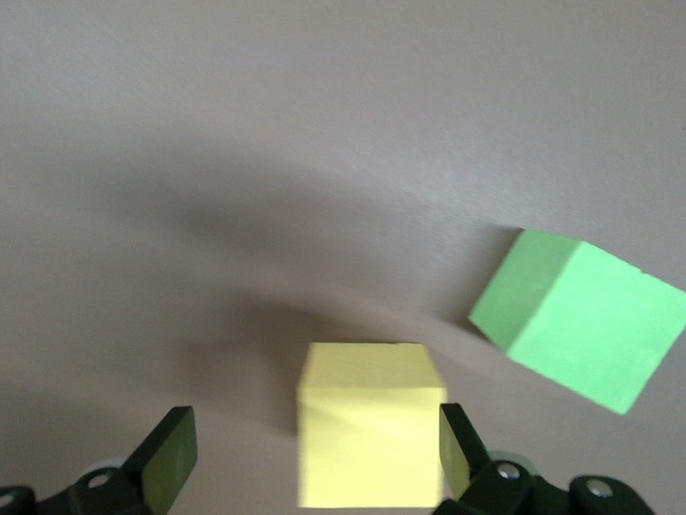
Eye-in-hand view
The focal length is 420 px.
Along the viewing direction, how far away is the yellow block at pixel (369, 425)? Around 18.6 cm
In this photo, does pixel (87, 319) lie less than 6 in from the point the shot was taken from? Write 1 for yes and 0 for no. 0
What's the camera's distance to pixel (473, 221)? Around 22.4 cm
